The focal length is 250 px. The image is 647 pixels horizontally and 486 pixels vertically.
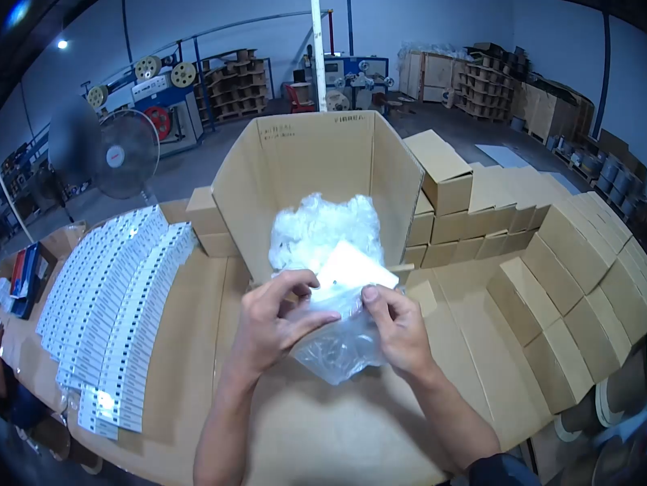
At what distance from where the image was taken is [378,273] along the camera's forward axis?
11.68 inches

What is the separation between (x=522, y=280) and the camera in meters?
0.482

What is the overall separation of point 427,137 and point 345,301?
0.483 meters

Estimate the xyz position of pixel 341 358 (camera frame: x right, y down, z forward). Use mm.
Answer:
(21, 138, 276)

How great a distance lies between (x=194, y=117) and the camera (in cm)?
393.0

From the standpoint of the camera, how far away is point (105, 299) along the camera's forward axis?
0.453m

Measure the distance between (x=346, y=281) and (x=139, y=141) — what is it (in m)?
1.203

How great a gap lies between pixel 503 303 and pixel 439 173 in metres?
0.379

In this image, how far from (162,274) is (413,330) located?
0.685 meters

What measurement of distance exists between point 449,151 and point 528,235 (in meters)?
0.434

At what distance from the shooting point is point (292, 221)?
26.15 inches

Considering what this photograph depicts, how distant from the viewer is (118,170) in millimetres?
861

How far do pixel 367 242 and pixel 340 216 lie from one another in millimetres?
112

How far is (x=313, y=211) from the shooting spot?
65.9cm

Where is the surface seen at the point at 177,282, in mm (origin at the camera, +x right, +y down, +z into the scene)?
(-449, 122, 665)

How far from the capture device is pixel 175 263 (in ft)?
2.272

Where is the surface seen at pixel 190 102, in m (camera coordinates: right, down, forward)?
(-2.602, -2.724, 3.790)

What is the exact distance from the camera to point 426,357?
23.8cm
